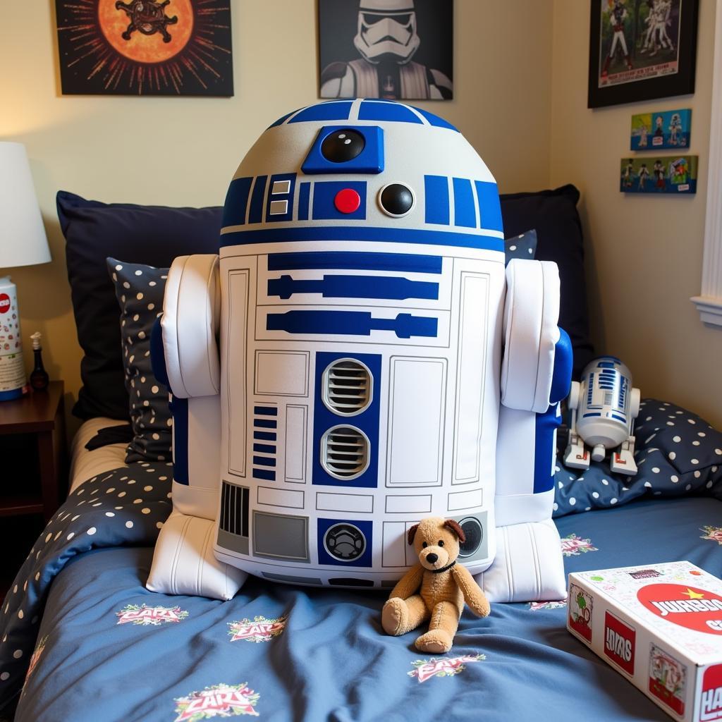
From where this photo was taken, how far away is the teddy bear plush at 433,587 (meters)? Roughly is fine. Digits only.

1.96

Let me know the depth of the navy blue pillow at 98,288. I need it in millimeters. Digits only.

2778

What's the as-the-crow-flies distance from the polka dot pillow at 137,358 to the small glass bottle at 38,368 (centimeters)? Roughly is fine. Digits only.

41

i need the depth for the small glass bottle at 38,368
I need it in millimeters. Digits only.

2906

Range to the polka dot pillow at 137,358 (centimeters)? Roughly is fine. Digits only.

260

